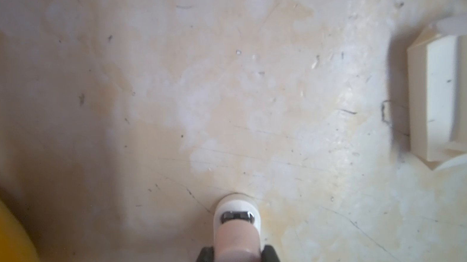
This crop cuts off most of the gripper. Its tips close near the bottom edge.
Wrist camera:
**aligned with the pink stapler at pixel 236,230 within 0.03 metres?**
Yes

